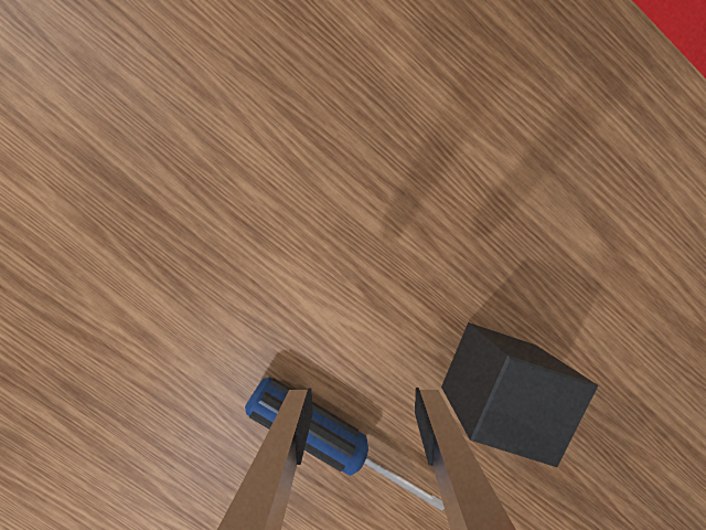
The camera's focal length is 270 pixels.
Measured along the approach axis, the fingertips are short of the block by two centimetres.
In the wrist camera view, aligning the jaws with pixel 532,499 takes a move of twelve centimetres right and twelve centimetres down.
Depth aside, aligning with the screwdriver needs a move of two centimetres left and six centimetres down.
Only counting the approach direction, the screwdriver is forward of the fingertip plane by four centimetres.
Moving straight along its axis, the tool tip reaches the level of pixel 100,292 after six centimetres.
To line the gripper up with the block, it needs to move seven centimetres right.
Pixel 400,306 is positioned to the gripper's right.
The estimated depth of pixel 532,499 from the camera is eighteen centimetres.
